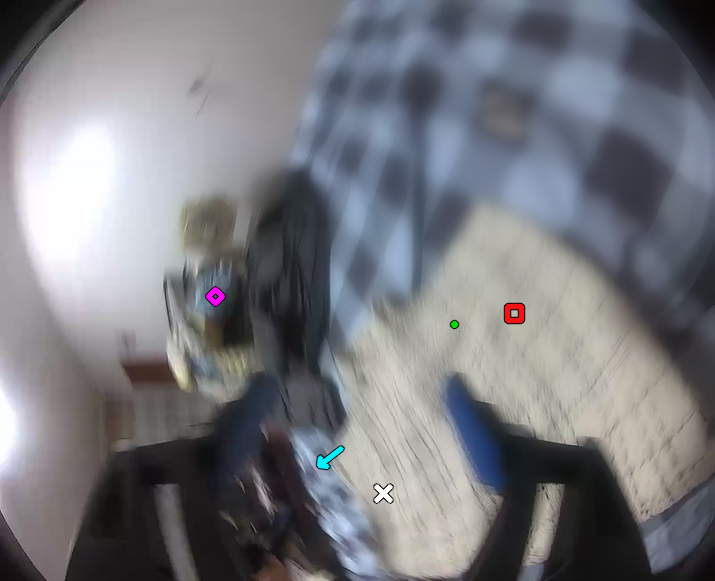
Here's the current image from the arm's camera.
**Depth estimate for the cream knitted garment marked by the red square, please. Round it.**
0.19 meters

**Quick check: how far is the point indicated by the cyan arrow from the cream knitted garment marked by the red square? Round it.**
0.59 meters

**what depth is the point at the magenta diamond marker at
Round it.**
1.36 meters

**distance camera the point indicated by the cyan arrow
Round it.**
0.59 meters

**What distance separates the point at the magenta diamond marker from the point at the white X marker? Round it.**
1.34 meters

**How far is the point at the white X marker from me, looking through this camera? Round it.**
0.34 meters

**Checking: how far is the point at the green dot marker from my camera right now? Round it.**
0.25 meters

